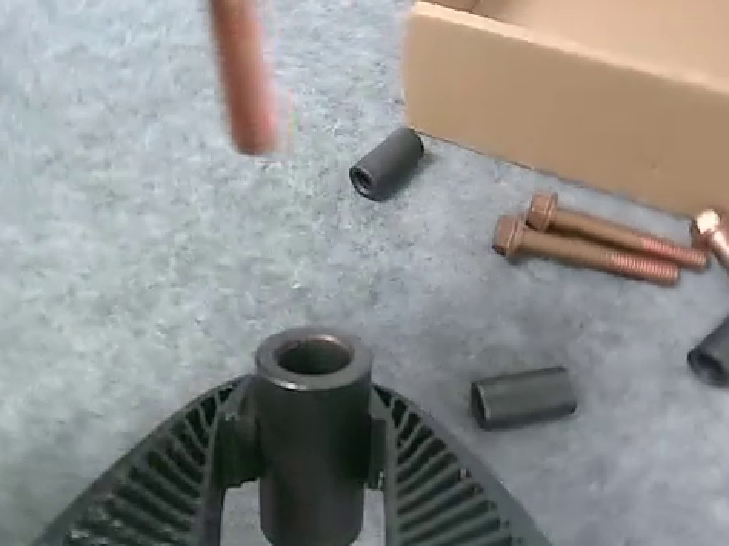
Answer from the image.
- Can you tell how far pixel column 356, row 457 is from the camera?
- 4.8 in
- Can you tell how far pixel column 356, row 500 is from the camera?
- 5.0 in
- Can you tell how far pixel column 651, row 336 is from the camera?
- 10.9 in
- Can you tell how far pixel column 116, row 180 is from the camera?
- 13.2 in
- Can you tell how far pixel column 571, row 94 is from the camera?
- 11.4 in
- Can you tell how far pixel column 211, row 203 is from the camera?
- 12.8 in
